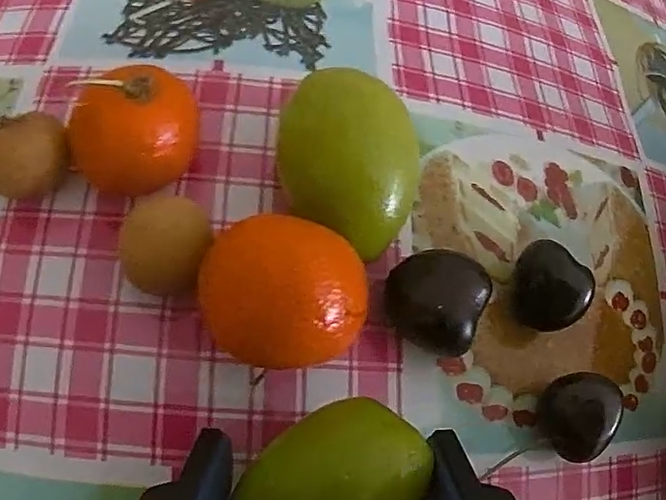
Which side of the photo is the small brown fruit @ column 27, row 160 on, right or left?
Answer: left
To keep a tool well away from the small brown fruit @ column 27, row 160, on which side of the green mango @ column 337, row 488 should it wait, right or left in the image?
Answer: right
If the photo is rotated 90 degrees clockwise, which ends up farther left: the green mango or the small brown fruit @ column 27, row 160?
Answer: the green mango
